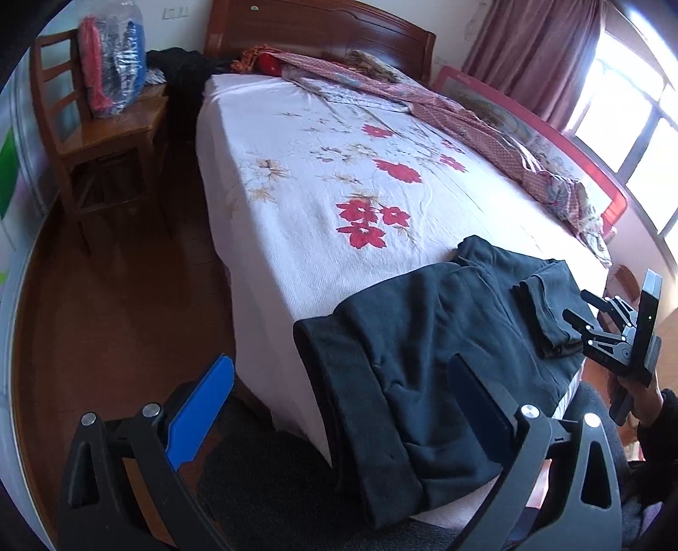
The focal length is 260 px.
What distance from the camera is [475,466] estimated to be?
5.17 inches

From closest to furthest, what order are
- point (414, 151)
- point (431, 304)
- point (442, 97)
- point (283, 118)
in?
point (431, 304) < point (283, 118) < point (414, 151) < point (442, 97)

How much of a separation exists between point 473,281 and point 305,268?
185 millimetres

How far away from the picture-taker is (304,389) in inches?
7.49

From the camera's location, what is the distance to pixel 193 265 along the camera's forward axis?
0.812 metres

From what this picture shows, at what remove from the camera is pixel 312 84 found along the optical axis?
801 millimetres

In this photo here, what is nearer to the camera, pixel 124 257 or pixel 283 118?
pixel 283 118

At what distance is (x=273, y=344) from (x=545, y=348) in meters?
0.345

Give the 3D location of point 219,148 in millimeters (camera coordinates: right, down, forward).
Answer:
(-212, -244, 385)

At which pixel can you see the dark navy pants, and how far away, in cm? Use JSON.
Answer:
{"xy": [428, 352], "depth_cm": 19.8}

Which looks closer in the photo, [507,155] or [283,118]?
[283,118]

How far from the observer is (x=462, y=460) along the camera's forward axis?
0.133 metres

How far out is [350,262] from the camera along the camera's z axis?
26.9 centimetres

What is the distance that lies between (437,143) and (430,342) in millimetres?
807

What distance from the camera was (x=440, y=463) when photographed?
131 mm

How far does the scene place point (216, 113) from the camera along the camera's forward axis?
478mm

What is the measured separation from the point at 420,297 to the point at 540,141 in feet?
5.912

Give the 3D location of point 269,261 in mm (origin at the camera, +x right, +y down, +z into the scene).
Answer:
(-65, -23, 241)

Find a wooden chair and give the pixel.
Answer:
(98,140)
